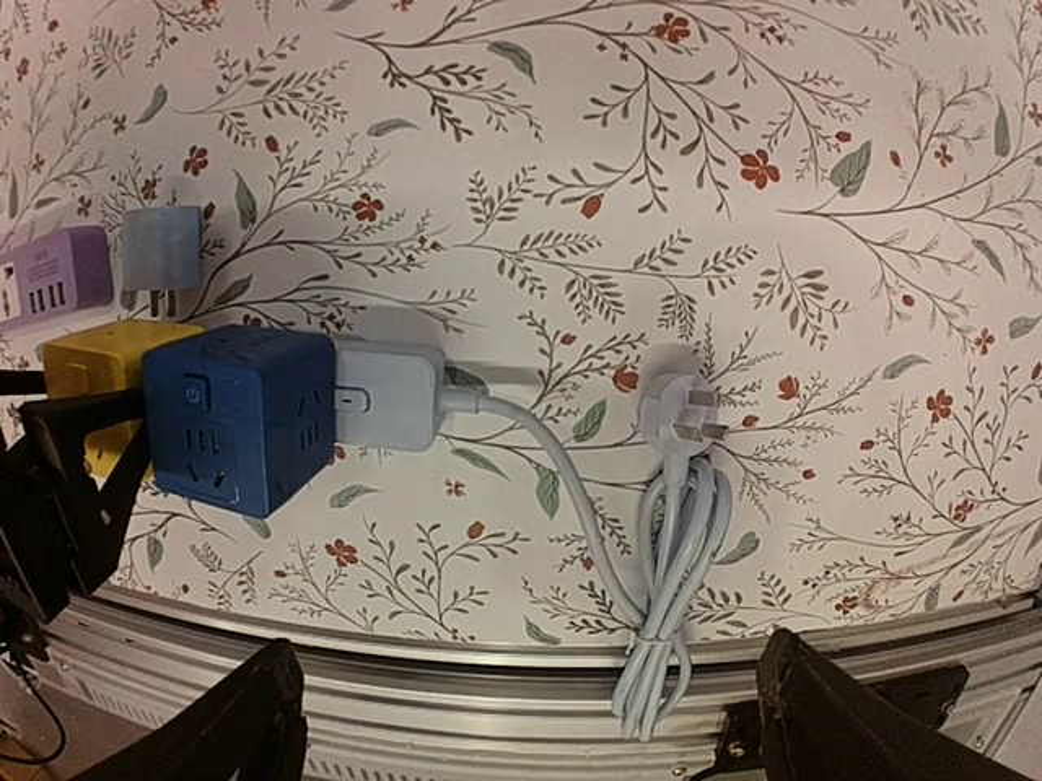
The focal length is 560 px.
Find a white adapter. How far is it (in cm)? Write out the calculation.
Position in the image: (388, 383)
Edge pixels: (335, 393), (439, 397)
Apparent size = sqrt((439 - 335)^2 + (397 - 393)^2) = 104 px
Physical size ≈ 4.5 cm
Depth = focal length * physical size / apparent size = 560 * 4.5 / 104 = 24.2 cm
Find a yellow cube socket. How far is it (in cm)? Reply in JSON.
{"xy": [91, 362], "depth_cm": 17.8}
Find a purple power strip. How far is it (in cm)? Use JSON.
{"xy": [56, 275], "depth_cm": 23.0}
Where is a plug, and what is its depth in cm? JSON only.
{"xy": [160, 236], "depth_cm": 22.4}
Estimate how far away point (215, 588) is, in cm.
30.9
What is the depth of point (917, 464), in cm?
25.3
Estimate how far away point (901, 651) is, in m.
0.296
